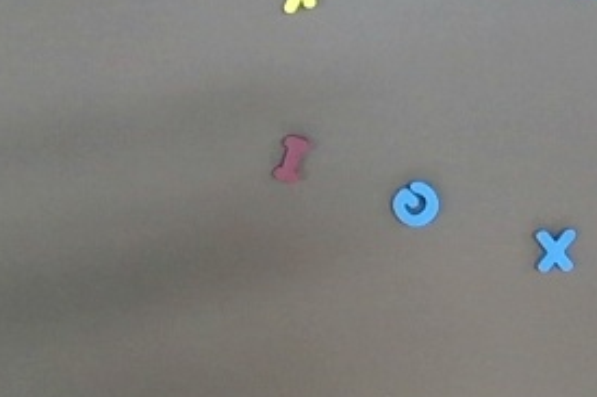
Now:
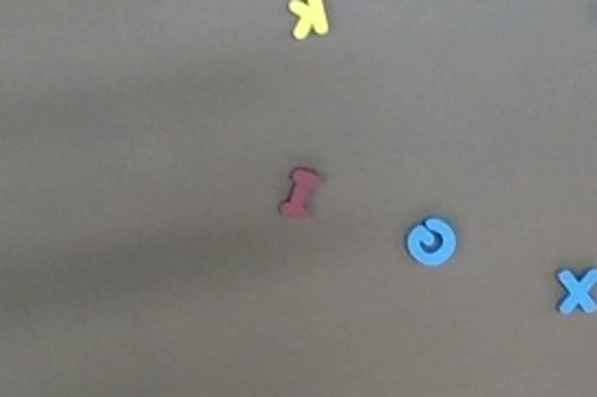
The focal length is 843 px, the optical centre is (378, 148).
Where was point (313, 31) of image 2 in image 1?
[302, 6]
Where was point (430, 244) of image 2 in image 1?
[415, 206]
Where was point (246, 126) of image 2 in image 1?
[240, 97]
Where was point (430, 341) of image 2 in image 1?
[417, 300]
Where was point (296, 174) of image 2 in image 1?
[287, 141]
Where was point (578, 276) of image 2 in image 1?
[555, 236]
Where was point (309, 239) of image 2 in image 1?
[301, 203]
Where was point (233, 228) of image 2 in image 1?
[229, 194]
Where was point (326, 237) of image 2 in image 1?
[317, 201]
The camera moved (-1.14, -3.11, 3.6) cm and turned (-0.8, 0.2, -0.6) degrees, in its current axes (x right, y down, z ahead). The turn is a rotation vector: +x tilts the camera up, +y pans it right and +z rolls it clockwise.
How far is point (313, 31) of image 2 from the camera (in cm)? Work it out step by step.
In image 1: (302, 6)
Lens distortion: small
Corrected for the turn = (302, 6) rotated by (0.8, -0.2, 0.6) degrees = (300, -7)
Shift in y = -7 - 31 = -38 px
Pixels from centre = -7 - 148 = -155 px
Depth = (focal length · move down - pixels from centre · move ahead) / shift = (843 · (-3.11) - (-155) · 3.6) / (-38) = (-2621.73 - (-558)) / (-38) = -2063.73 / (-38) = 54.3 cm
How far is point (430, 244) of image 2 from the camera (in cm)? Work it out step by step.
In image 1: (415, 206)
Lens distortion: small
Corrected for the turn = (415, 206) rotated by (0.8, -0.2, 0.6) degrees = (411, 195)
Shift in y = 195 - 244 = -49 px
Pixels from centre = 195 - 148 = 47 px
Depth = (focal length · move down - pixels from centre · move ahead) / shift = (843 · (-3.11) - 47 · 3.6) / (-49) = (-2621.73 - 169.2) / (-49) = -2790.93 / (-49) = 57.0 cm
